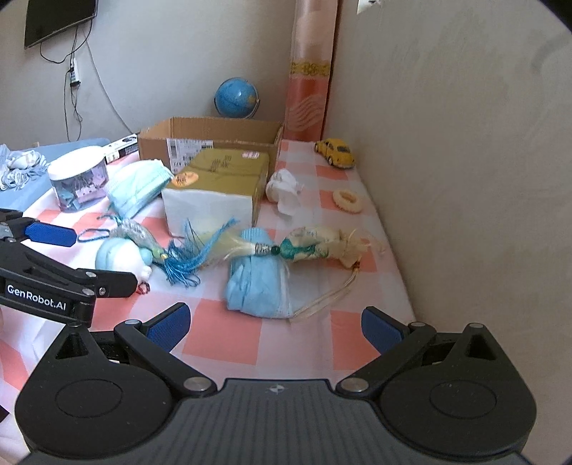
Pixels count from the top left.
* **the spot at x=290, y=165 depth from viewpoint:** 46.9 cm.
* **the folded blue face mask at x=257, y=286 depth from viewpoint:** 19.9 cm.
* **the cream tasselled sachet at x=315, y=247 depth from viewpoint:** 21.5 cm.
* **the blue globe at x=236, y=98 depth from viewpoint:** 105.1 cm.
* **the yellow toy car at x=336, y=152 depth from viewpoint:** 47.6 cm.
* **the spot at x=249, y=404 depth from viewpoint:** 5.0 cm.
